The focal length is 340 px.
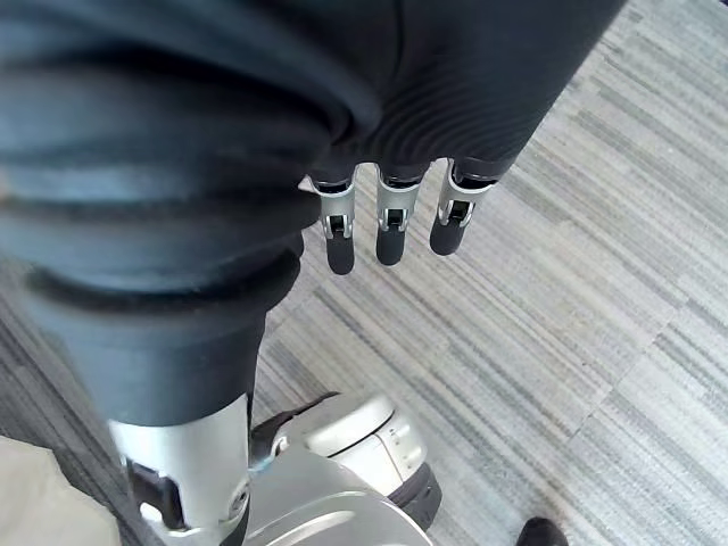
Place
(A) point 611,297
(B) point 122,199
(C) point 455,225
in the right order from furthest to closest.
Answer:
1. (A) point 611,297
2. (C) point 455,225
3. (B) point 122,199

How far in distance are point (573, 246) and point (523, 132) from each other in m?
0.544

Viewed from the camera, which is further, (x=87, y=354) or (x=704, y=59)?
(x=704, y=59)

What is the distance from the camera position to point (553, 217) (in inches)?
21.25

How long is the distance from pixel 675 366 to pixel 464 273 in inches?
12.75

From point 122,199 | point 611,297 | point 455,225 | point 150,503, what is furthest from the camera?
point 611,297

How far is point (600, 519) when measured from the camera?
0.461 meters

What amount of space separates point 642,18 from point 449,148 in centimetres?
84.5

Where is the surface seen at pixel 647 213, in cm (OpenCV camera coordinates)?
(45.5, -11.6, 53.0)

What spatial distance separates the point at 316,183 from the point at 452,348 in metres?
0.442

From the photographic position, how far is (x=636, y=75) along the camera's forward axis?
1.882 feet

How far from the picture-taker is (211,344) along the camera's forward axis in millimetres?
52

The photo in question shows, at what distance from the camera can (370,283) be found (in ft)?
1.769

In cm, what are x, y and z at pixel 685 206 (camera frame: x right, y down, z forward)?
(51.6, -12.7, 52.9)

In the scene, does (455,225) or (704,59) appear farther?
(704,59)

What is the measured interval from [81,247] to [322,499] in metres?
0.211

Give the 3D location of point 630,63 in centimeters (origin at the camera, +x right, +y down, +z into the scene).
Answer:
(47.3, -38.7, 57.8)

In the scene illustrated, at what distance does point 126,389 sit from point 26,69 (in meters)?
0.041

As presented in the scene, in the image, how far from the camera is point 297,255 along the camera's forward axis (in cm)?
6.5

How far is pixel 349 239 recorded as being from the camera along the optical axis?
0.166 m

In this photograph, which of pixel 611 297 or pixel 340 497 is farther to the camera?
pixel 611 297

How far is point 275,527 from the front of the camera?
7.38 inches

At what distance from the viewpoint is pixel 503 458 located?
0.481 m
